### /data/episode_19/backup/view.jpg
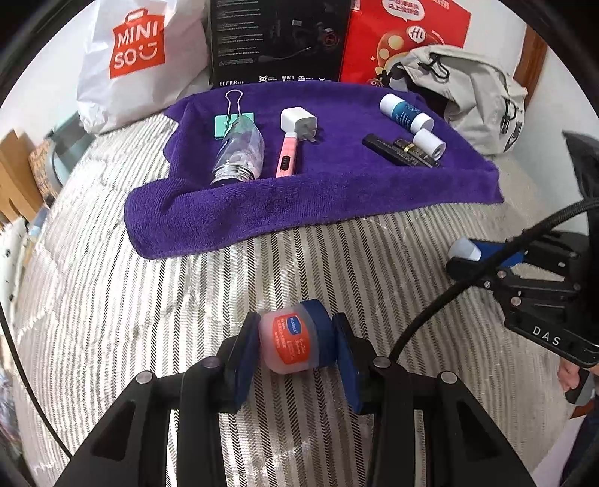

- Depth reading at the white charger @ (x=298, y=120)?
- Around 7.4 inches
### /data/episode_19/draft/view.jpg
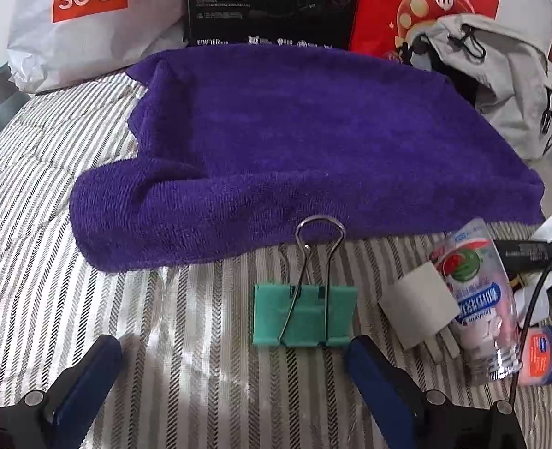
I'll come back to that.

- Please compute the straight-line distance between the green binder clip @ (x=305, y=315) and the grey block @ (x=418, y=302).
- Around 1.9 inches
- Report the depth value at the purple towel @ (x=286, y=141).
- Around 7.5 inches
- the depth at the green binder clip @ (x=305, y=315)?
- Around 4.2 inches
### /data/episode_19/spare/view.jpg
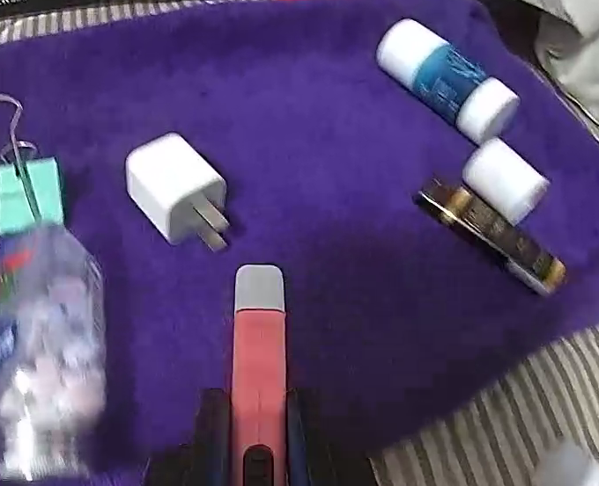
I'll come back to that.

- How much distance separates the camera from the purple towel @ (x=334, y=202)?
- Around 9.3 inches
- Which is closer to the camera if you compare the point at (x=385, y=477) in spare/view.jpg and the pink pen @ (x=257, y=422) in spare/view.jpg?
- The pink pen @ (x=257, y=422) in spare/view.jpg
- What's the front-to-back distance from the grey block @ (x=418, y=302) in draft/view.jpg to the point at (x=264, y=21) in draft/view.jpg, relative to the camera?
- Around 7.4 inches
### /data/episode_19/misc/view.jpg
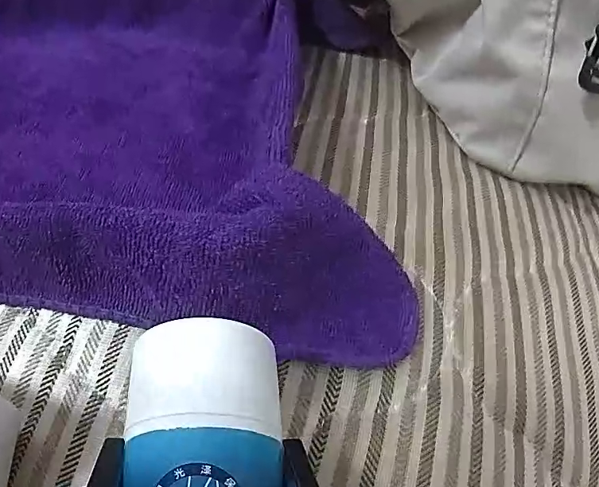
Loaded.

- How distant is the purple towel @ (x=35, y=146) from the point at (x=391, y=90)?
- Around 7.1 inches
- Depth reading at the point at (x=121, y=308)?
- Around 5.1 inches
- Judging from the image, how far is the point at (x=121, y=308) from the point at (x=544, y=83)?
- Around 7.0 inches
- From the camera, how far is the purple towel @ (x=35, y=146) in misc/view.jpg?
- Around 7.3 inches
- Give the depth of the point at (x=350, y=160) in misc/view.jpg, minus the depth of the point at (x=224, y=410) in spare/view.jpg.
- 3.9 inches
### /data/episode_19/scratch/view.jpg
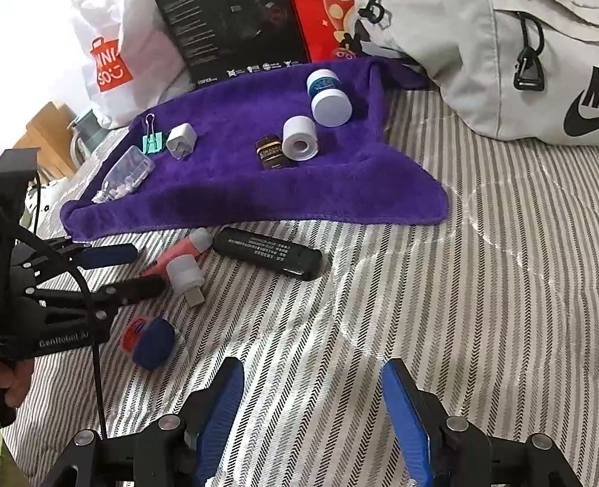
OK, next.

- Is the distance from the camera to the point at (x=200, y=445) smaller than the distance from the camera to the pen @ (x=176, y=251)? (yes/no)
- Yes
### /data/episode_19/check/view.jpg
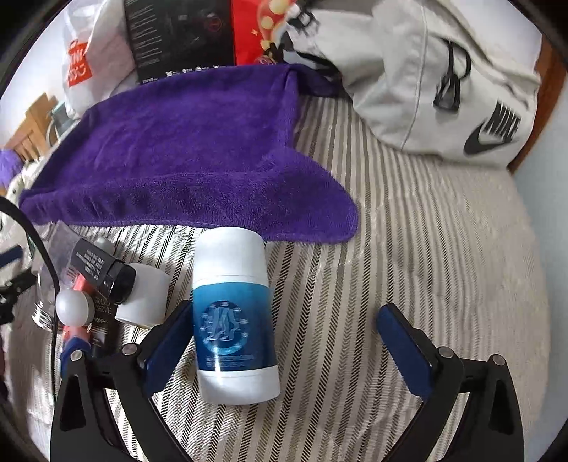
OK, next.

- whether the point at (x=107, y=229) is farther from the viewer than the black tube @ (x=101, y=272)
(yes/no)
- Yes
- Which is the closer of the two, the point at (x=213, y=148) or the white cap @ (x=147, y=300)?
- The white cap @ (x=147, y=300)
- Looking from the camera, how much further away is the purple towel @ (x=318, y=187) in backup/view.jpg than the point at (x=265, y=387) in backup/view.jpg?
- Around 1.2 inches
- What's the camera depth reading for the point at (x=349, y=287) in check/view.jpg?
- Around 4.7 inches
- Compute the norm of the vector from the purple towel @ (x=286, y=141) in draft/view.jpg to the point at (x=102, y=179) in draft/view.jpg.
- Around 5.0 inches
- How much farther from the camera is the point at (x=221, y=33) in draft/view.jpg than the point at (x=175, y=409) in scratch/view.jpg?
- 5.7 inches
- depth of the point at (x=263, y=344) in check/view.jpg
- Around 3.2 inches
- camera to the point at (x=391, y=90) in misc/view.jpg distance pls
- Around 10.1 inches
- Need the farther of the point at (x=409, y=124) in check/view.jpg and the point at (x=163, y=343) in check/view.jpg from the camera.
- The point at (x=409, y=124) in check/view.jpg
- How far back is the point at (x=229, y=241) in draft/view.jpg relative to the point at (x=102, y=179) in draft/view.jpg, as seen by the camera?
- Around 1.0 inches
